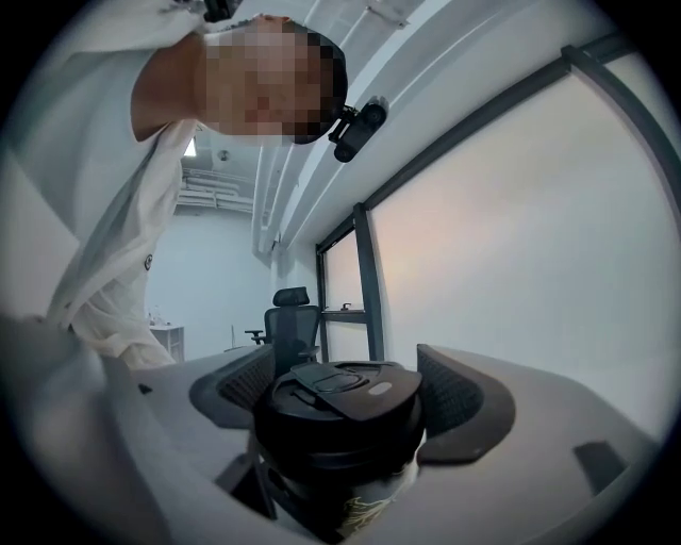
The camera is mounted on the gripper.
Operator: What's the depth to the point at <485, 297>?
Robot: Roughly 0.60m.
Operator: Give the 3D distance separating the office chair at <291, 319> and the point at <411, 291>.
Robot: roughly 1.09m
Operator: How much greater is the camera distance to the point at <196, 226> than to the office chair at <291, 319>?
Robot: Something like 0.88m.
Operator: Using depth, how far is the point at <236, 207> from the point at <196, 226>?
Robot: Straight line: 0.90m.
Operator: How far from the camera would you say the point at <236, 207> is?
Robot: Maybe 2.45m.
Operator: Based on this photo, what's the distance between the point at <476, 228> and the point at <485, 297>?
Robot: 0.35m
